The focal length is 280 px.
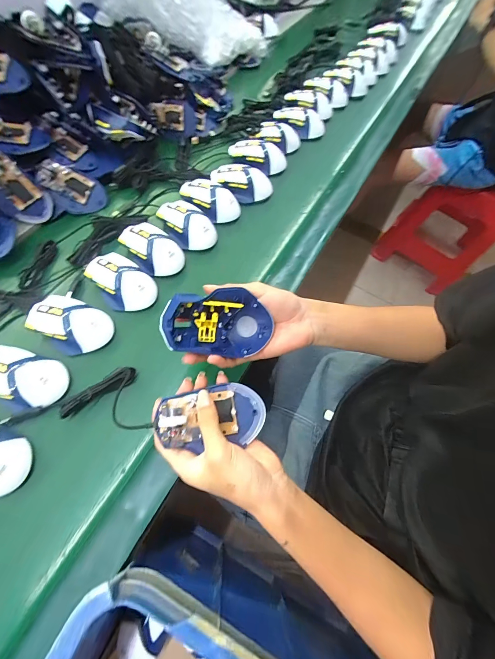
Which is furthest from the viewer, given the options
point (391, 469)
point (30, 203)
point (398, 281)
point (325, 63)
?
point (398, 281)

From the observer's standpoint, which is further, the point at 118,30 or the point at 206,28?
the point at 206,28

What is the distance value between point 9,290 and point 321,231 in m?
0.534

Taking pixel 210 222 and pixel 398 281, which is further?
pixel 398 281

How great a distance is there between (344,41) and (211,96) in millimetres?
542

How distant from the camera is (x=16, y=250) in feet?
1.529

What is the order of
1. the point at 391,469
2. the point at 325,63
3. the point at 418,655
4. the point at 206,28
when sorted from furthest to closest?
the point at 325,63
the point at 206,28
the point at 391,469
the point at 418,655

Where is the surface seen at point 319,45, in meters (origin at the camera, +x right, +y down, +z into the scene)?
(0.211, -0.833, 0.789)

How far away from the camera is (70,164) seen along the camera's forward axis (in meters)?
0.487

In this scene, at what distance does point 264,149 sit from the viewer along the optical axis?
553mm

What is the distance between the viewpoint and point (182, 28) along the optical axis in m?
0.588

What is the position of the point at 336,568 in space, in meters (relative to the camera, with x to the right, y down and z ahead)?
(0.080, 0.216, 0.274)

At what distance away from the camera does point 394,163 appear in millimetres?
996

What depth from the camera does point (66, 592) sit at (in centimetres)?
32.2

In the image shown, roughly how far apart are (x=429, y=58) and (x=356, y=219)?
595 mm

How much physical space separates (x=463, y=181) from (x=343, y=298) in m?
0.850

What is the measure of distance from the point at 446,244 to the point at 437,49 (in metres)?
0.862

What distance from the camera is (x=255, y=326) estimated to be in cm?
34.1

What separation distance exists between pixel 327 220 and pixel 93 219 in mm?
424

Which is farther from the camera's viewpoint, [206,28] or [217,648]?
[206,28]

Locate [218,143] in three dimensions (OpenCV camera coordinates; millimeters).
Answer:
(-64, -417, 609)

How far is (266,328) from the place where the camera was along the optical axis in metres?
0.336

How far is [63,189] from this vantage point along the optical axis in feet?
1.574
